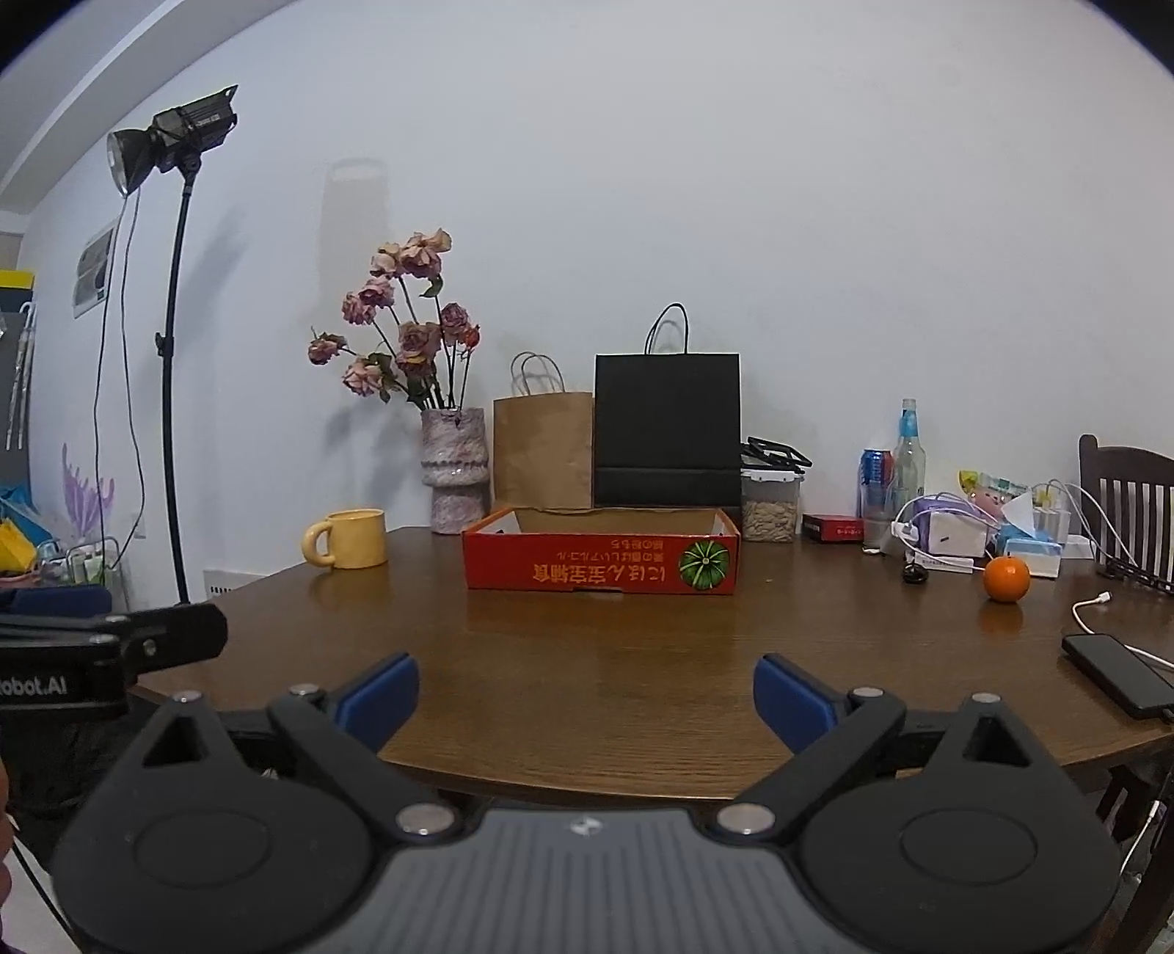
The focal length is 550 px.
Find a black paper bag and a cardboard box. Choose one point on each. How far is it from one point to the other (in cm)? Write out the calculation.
Black paper bag: pixel (666, 412), depth ≈ 91.1 cm
Cardboard box: pixel (625, 551), depth ≈ 62.7 cm
Offset across the image ≈ 24.3 cm
Depth offset = 91.1 − 62.7 = 28.4 cm
Straight-line distance = √(offset across the image² + depth offset²) = √(24.3² + 28.4²) = 37.4 cm
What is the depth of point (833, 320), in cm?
91.5
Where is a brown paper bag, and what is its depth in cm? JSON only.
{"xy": [540, 432], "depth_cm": 101.2}
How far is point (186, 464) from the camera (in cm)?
129.2
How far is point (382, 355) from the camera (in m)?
0.967
